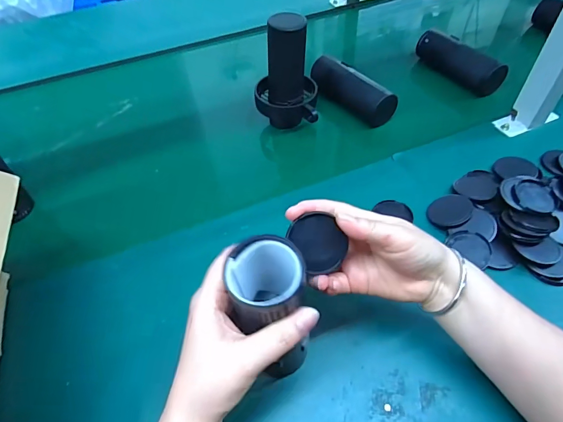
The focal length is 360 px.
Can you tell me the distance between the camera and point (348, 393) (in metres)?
0.339

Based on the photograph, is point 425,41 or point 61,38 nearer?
point 425,41

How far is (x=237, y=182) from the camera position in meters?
0.675

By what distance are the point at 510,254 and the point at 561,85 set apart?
273 mm

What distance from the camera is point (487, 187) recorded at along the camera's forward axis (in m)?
0.467

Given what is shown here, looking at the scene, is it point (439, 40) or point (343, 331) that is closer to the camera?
point (343, 331)

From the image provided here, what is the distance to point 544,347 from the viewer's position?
11.22 inches

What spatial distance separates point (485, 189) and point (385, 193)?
0.124m

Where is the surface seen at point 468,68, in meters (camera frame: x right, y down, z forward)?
(0.326, -0.248, 0.630)

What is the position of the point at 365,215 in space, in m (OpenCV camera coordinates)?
(0.071, 0.004, 0.306)

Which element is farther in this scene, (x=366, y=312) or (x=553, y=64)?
(x=553, y=64)

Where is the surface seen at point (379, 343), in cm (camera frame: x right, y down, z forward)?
(9.9, 13.3, 36.4)

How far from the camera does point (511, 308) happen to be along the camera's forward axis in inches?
11.57

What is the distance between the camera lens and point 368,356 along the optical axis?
358 millimetres

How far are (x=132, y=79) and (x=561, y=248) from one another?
0.780 meters

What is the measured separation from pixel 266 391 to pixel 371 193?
0.283 meters

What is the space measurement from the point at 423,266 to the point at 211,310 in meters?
0.171

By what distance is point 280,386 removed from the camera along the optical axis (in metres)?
0.347

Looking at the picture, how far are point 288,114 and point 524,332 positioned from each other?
0.423 meters

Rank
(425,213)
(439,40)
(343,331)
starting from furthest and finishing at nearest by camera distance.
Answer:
1. (439,40)
2. (425,213)
3. (343,331)

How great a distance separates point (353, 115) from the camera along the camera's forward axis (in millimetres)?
619

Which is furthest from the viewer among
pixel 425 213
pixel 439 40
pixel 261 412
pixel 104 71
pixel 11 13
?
pixel 11 13

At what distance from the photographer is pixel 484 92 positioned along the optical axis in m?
0.623
